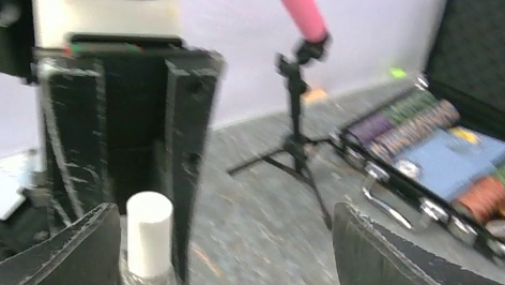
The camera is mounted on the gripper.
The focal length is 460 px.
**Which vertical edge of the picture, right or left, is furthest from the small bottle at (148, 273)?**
right

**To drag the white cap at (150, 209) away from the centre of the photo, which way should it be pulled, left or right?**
left

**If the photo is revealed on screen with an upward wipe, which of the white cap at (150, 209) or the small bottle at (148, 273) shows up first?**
the small bottle

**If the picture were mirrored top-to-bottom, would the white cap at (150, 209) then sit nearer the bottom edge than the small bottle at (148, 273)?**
yes

